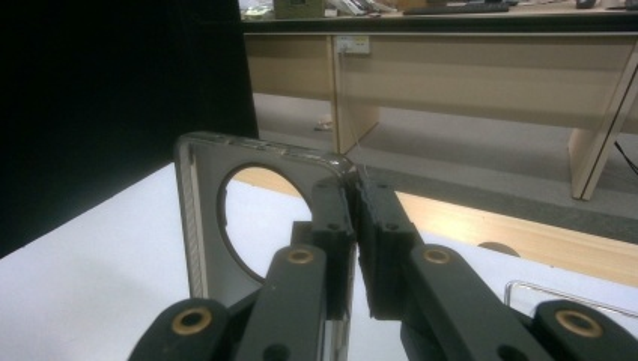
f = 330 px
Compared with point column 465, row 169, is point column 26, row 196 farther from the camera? no
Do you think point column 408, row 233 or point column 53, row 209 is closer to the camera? point column 408, row 233
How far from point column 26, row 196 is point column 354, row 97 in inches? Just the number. 55.1
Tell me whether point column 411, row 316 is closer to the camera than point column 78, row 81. yes
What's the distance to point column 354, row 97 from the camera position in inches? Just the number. 68.7
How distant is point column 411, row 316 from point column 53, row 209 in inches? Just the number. 48.7
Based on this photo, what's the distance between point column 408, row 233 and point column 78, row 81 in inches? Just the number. 50.0
